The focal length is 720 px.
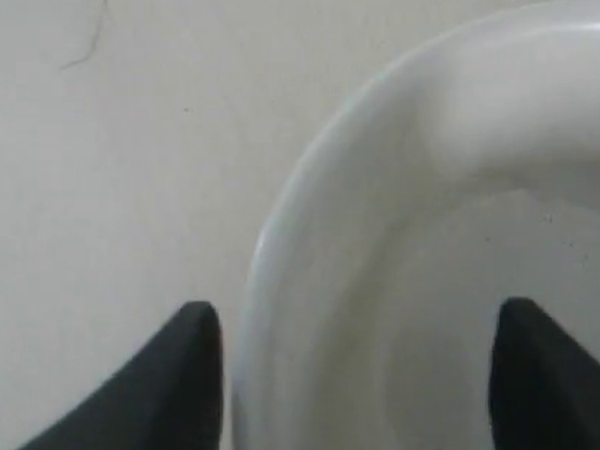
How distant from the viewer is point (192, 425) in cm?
10.2

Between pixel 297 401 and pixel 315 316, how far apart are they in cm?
1.6

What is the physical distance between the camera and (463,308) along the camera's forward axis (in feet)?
0.504

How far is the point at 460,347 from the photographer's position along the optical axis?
5.95 inches

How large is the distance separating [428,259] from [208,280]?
0.048 meters

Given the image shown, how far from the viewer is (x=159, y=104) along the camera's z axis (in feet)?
0.555

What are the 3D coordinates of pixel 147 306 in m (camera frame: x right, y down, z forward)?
(-0.032, 0.017, 0.157)

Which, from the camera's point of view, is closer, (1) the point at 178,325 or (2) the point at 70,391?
(1) the point at 178,325

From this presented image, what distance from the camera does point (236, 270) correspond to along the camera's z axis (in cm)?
15.9

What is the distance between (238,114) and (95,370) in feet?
0.206

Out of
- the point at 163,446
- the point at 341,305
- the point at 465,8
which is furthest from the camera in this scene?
the point at 465,8

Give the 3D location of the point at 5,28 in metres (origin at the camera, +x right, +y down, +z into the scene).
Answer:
(-0.069, -0.047, 0.174)

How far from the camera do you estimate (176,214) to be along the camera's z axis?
162mm

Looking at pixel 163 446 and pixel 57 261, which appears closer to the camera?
pixel 163 446

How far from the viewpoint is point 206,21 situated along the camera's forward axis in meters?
0.175

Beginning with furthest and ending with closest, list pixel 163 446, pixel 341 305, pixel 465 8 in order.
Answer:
pixel 465 8 → pixel 341 305 → pixel 163 446

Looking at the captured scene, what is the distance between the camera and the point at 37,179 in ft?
0.539

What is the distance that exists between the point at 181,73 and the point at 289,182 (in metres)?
0.038

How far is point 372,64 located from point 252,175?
40mm

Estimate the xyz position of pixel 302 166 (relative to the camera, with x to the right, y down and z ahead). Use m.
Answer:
(0.000, -0.013, 0.162)

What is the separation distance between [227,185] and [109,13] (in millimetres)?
53

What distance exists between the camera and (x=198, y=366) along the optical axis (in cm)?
10.2

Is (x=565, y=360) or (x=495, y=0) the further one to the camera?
(x=495, y=0)
